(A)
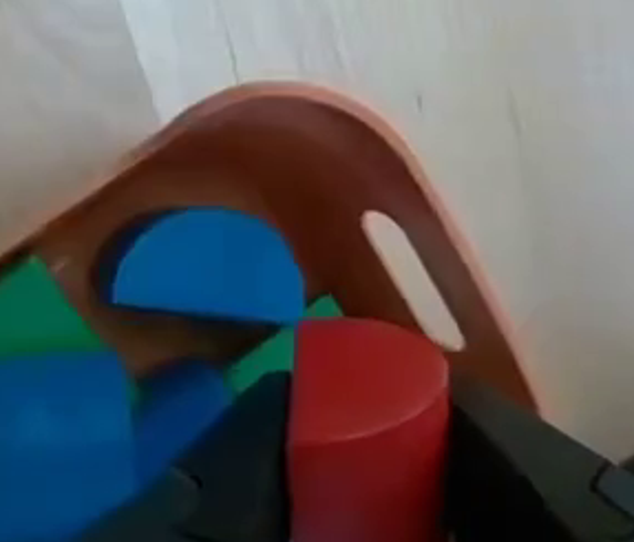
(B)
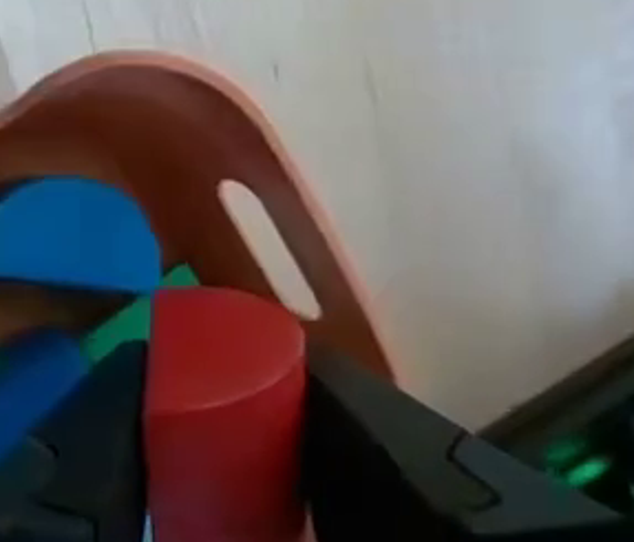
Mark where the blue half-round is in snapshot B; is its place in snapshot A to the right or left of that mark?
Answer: right
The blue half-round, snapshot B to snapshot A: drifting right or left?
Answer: right
